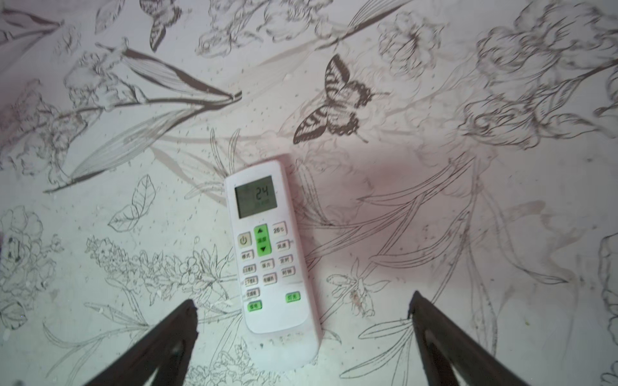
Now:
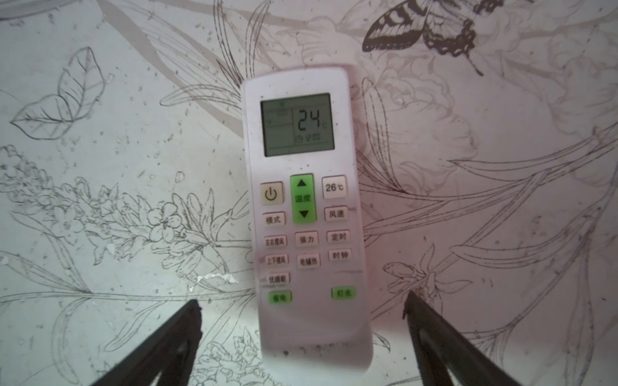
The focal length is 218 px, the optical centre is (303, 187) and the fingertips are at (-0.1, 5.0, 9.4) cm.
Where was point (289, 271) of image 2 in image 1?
[258, 288]
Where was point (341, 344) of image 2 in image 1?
[295, 334]
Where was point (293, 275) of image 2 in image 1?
[261, 289]
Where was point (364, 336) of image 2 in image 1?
[309, 326]
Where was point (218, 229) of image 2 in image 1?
[220, 269]
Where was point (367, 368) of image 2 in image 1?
[316, 351]
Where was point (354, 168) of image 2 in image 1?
[290, 215]
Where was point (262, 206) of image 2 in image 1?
[239, 248]
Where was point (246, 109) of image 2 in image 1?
[227, 194]
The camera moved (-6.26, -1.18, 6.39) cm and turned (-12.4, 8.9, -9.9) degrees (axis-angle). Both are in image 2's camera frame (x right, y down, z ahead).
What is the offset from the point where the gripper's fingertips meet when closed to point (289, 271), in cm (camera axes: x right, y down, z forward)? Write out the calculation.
In image 1: (258, 288)
Lens distortion: small
Corrected for the turn = (258, 288) rotated by (12.4, -8.9, 9.9) degrees = (213, 227)
Shift in x = 213 - 289 = -76 px
Pixels from centre = 213 - 303 = -90 px
Depth = (focal length * move right - pixels from centre * move ahead) / shift = (218 * (-6.26) - (-90) * 6.39) / (-76) = (-1364.68 - (-575.1)) / (-76) = -789.58 / (-76) = 10.4 cm
Right of the camera ~ -0.7 cm
Down from the camera ~ 3.7 cm
Offset = (right, down, depth) - fingertips = (-0.7, 3.7, 10.4) - (-0.1, 5.0, 9.4) = (-0.6, -1.3, 1.0) cm
Between the fingers? maybe
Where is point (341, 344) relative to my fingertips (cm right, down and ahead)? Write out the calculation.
In image 1: (295, 334)
Lens distortion: small
Corrected for the turn = (295, 334) rotated by (12.4, -8.9, 9.9) degrees = (244, 270)
Shift in x = 244 - 341 = -97 px
Pixels from centre = 244 - 303 = -59 px
Depth = (focal length * move right - pixels from centre * move ahead) / shift = (218 * (-6.26) - (-59) * 6.39) / (-97) = (-1364.68 - (-377.01)) / (-97) = -987.67 / (-97) = 10.2 cm
Right of the camera ~ 1.8 cm
Down from the camera ~ 6.9 cm
Offset = (right, down, depth) - fingertips = (1.8, 6.9, 10.2) - (-0.1, 5.0, 9.4) = (1.9, 1.9, 0.8) cm
Between the fingers? no
